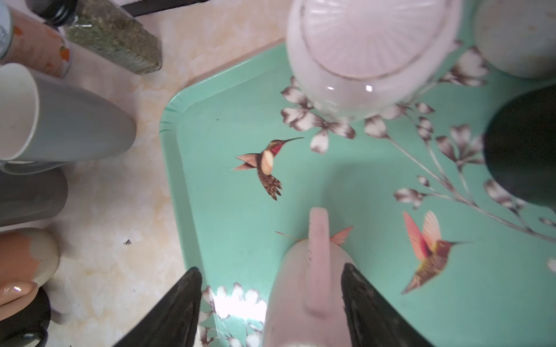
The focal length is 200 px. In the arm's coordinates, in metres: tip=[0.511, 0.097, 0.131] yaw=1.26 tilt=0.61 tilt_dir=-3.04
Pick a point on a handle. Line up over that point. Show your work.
Handle: at (319, 282)
Where the gripper would land: (297, 226)
Gap right in the picture ≈ 0.023 m
Gap up in the picture ≈ -0.014 m
Picture right, in the arm's axes = (cos(yaw), sin(yaw)) = (cos(1.26), sin(1.26)) = (0.306, 0.952)
Picture up, in the arm's axes = (-sin(yaw), cos(yaw)) = (-0.952, 0.306)
Move = gap right × picture right + gap up × picture up = 0.023 × (0.306, 0.952) + (-0.014) × (-0.952, 0.306) = (0.020, 0.018) m
Target = tip + move = (0.511, 0.097) + (0.020, 0.018) = (0.531, 0.115) m
Distance to move = √(0.020² + 0.018²) = 0.027 m
Already lined up (within 0.02 m)? 0.027 ≥ 0.02, so no
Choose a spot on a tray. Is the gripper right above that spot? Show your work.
Tray: at (485, 302)
Where the gripper would land: (297, 226)
Gap right in the picture ≈ 0.153 m
Gap up in the picture ≈ -0.051 m
Picture right, in the arm's axes = (cos(yaw), sin(yaw)) = (cos(1.26), sin(1.26)) = (0.306, 0.952)
Picture up, in the arm's axes = (-sin(yaw), cos(yaw)) = (-0.952, 0.306)
Move = gap right × picture right + gap up × picture up = 0.153 × (0.306, 0.952) + (-0.051) × (-0.952, 0.306) = (0.095, 0.130) m
Target = tip + move = (0.511, 0.097) + (0.095, 0.130) = (0.606, 0.227) m
Distance to move = √(0.095² + 0.130²) = 0.161 m
Lined up (within 0.02 m)? 0.161 ≥ 0.02, so no
